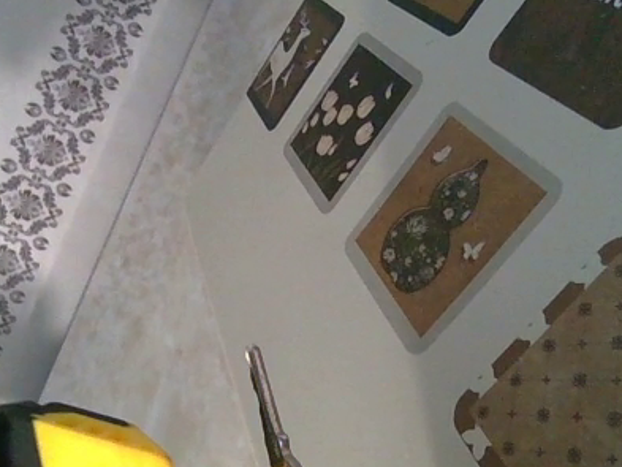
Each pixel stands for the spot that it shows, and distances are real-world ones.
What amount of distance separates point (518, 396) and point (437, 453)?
16 millimetres

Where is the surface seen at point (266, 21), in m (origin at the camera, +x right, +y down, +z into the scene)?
(-0.033, -0.156, 0.475)

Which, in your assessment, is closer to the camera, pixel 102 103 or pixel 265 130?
pixel 265 130

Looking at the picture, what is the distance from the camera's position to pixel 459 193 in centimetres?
11.5

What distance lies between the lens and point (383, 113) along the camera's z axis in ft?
0.476

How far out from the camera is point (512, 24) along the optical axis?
0.399 feet

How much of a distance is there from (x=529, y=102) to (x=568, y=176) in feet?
0.063

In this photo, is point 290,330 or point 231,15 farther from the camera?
point 231,15

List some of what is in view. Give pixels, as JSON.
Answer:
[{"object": "key", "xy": [271, 417]}]

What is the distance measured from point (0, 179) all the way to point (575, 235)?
2.021 ft

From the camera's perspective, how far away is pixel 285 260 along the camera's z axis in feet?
0.512

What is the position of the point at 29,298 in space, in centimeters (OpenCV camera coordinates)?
(-29.0, 6.7, 62.7)

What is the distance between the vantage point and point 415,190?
0.411 feet

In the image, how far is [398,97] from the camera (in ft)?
0.468

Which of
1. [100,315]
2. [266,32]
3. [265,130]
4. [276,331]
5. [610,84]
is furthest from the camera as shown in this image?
[100,315]

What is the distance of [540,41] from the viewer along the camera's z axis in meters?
0.113

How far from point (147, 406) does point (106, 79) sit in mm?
386

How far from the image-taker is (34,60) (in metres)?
0.606
